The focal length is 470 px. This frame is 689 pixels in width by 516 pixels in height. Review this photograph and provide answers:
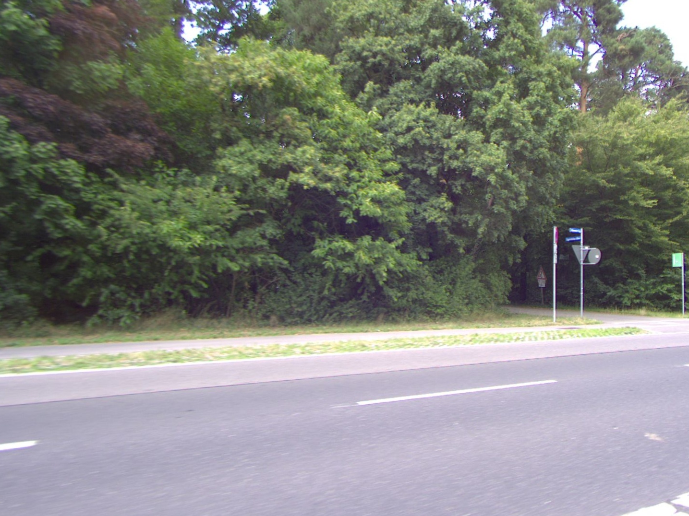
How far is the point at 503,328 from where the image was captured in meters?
12.7

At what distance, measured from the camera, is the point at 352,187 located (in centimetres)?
1411

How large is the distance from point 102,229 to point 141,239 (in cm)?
134

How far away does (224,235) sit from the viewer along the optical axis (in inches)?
511

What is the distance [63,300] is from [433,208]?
11.2 m

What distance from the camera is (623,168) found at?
21.3m

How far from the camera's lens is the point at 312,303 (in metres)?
14.4

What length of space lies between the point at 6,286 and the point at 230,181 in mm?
5723

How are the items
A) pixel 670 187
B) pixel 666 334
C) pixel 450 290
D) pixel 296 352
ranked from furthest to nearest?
pixel 670 187 > pixel 450 290 > pixel 666 334 > pixel 296 352

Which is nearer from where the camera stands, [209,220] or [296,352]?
[296,352]

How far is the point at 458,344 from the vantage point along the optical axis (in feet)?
30.1

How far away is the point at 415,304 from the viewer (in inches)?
629

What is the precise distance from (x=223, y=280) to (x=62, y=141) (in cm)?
557

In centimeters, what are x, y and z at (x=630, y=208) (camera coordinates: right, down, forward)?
(1402, -234, 2205)

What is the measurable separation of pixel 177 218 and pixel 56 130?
324cm

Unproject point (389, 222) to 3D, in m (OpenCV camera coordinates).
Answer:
(1.50, -1.11, 15.42)

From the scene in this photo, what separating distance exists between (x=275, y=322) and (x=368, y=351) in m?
6.01

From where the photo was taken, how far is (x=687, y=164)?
74.3ft

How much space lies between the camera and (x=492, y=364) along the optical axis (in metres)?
7.26

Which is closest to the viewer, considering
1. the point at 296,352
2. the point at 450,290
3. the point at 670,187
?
the point at 296,352

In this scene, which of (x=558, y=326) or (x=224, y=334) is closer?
(x=224, y=334)

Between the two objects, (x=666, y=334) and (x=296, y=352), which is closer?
(x=296, y=352)

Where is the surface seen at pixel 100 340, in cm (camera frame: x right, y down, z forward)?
(-513, 169, 1049)
